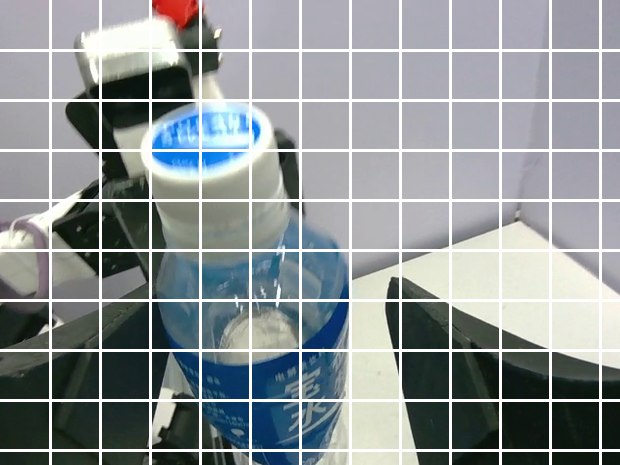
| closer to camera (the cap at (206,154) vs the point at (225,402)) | the cap at (206,154) |
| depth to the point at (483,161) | 85.4 cm |
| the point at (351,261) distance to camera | 88.8 cm |
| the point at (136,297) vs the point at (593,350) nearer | the point at (136,297) |
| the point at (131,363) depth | 10.4 cm |
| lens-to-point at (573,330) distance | 72.7 cm |
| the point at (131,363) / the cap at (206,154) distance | 5.7 cm |
